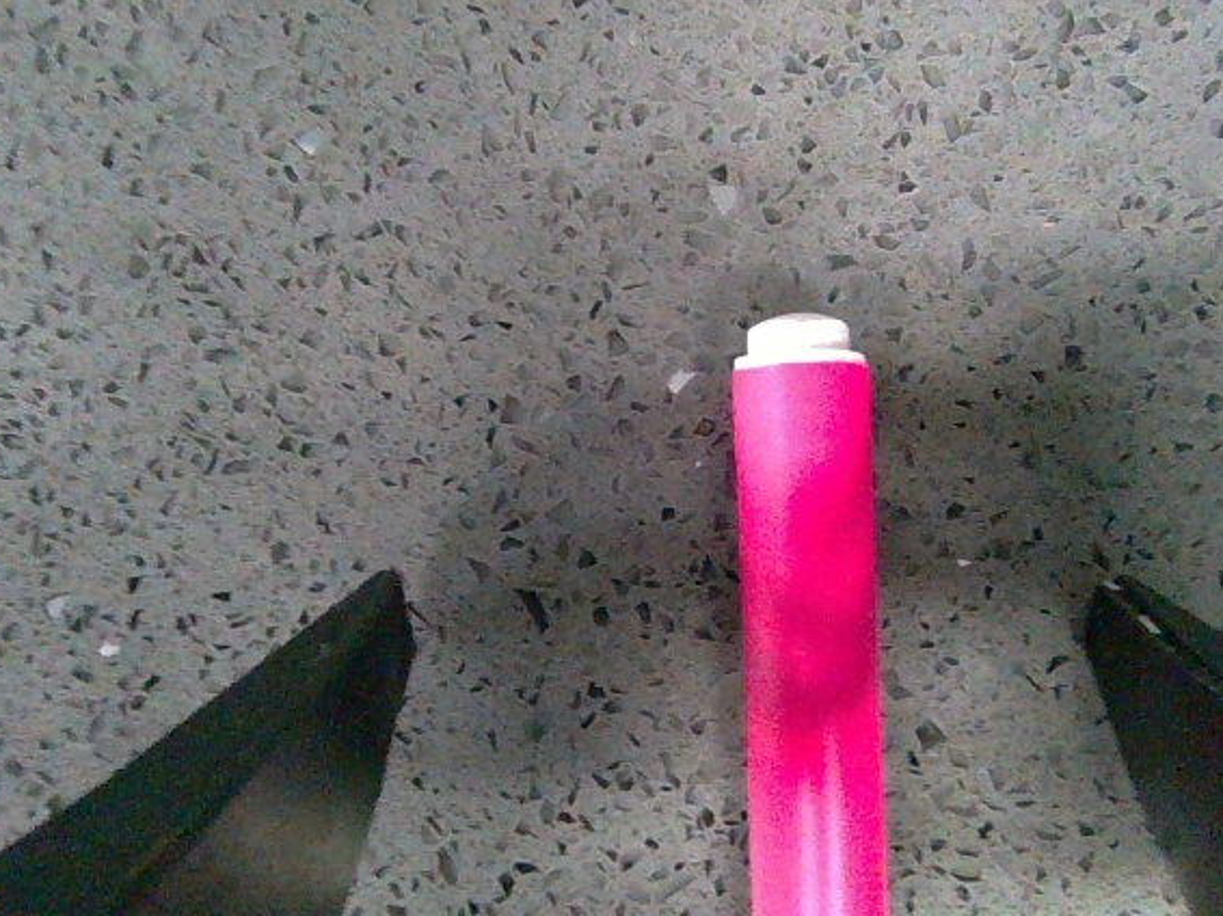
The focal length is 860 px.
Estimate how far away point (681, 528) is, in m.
0.103
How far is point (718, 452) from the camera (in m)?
0.103
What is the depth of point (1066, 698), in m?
0.099
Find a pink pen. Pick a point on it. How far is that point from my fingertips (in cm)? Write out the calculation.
Where the fingertips would meet: pixel (732, 601), depth: about 10.0 cm
Pink pen: pixel (800, 398), depth: about 9.0 cm
Forward = object depth - fingertip depth = 9.0 - 10.0 = -1.0 cm
Right of the fingertips: about 0.6 cm
Down from the fingertips: about -2.3 cm
Total distance = sqrt(forward^2 + right^2 + down^2) = sqrt((-1.0)^2 + 0.6^2 + (-2.3)^2) = 2.6 cm
